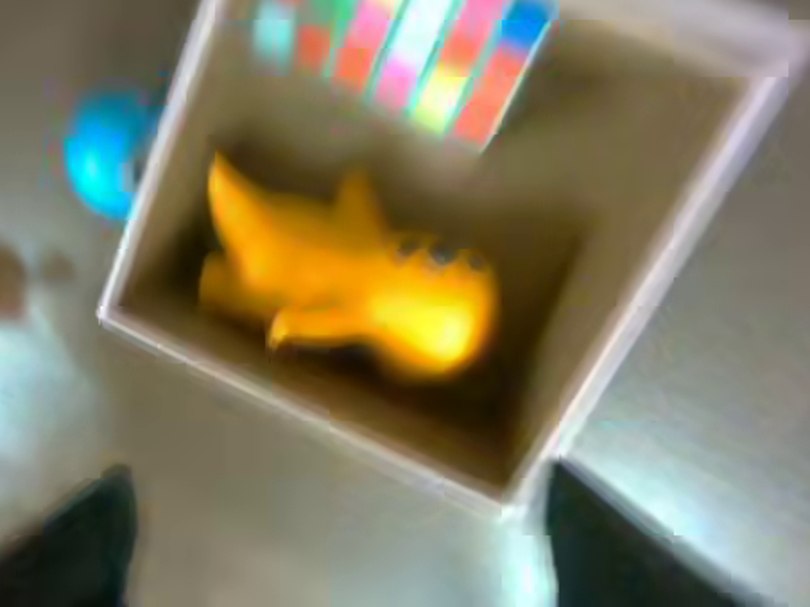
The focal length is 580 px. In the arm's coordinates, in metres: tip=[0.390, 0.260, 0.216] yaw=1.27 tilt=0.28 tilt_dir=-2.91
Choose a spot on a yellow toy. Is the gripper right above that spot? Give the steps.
Yellow toy: pixel (348, 276)
Where the gripper would land: (380, 297)
Error right in the picture ~ -0.014 m
Error up in the picture ~ 0.008 m
Picture right, in the arm's axes = (cos(yaw), sin(yaw)) = (cos(1.27), sin(1.27)) = (0.296, 0.955)
Picture up, in the arm's axes = (-sin(yaw), cos(yaw)) = (-0.955, 0.296)
Move = error right * picture right + error up * picture up = -0.014 * (0.296, 0.955) + 0.008 * (-0.955, 0.296) = (-0.012, -0.011) m
Target = tip + move = (0.390, 0.260) + (-0.012, -0.011) = (0.378, 0.249) m
Length of the move = sqrt((-0.012)**2 + (-0.011)**2) = 0.016 m
Lined up (within 0.02 m)? 0.016 < 0.02, so yes
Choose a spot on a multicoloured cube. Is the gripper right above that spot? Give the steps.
Multicoloured cube: pixel (402, 25)
Where the gripper would land: (380, 297)
Error right in the picture ~ 0.006 m
Error up in the picture ~ 0.111 m
Picture right, in the arm's axes = (cos(yaw), sin(yaw)) = (cos(1.27), sin(1.27)) = (0.296, 0.955)
Picture up, in the arm's axes = (-sin(yaw), cos(yaw)) = (-0.955, 0.296)
Move = error right * picture right + error up * picture up = 0.006 * (0.296, 0.955) + 0.111 * (-0.955, 0.296) = (-0.104, 0.039) m
Target = tip + move = (0.390, 0.260) + (-0.104, 0.039) = (0.286, 0.299) m
Length of the move = sqrt((-0.104)**2 + 0.039**2) = 0.111 m
Lined up (within 0.02 m)? 0.111 >= 0.02, so no
